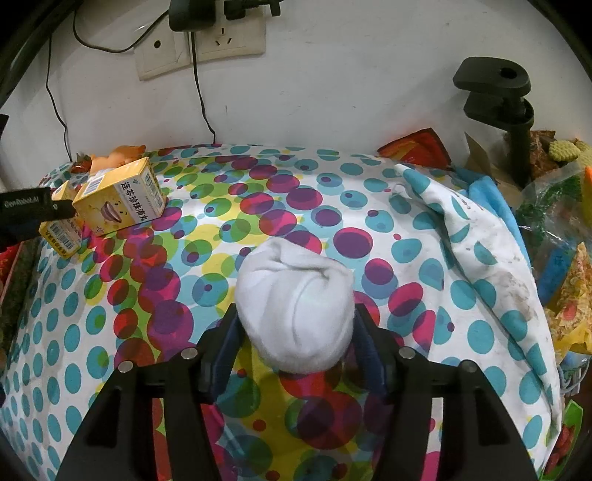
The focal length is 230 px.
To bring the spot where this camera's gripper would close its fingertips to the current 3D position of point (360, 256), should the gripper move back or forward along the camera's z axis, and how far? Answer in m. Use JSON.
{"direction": "forward", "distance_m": 0.024}

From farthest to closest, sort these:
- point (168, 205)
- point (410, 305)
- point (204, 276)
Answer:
1. point (168, 205)
2. point (204, 276)
3. point (410, 305)

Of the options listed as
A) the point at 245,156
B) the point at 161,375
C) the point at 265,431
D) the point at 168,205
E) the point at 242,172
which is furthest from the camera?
the point at 245,156

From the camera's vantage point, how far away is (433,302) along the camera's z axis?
111mm

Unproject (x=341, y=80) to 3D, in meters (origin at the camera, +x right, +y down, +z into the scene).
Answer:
(0.048, -0.178, 0.186)

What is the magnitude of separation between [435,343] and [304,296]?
9.5 centimetres

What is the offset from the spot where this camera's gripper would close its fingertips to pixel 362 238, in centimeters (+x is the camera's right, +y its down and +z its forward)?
(4.8, -4.6, 3.4)

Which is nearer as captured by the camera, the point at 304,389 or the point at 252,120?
the point at 304,389

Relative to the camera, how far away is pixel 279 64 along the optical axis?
18.0 cm

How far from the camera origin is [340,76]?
0.597ft

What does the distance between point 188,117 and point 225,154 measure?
7.9 centimetres

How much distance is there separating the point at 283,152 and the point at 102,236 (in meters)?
0.220

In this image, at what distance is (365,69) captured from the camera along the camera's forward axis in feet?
0.560

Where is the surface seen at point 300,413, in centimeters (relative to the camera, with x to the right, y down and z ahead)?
(0.2, 8.1, 9.3)

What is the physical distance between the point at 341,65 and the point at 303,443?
11.84 inches

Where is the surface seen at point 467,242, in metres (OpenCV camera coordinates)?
(0.124, -0.006, 0.130)

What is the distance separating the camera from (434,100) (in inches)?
6.95

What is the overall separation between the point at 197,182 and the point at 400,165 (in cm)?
19.3

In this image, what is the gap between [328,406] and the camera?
3.72 inches

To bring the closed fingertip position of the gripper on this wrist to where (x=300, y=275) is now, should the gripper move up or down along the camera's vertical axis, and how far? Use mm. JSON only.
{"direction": "up", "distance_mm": 27}

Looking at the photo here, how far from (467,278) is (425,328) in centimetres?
7.0

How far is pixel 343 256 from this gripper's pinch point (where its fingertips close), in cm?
5.2

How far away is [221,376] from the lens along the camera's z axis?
0.234 feet

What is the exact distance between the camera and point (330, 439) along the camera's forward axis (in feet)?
0.271

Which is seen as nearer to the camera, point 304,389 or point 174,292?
point 304,389

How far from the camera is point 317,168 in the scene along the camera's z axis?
221mm

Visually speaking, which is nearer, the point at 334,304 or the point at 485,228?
the point at 334,304
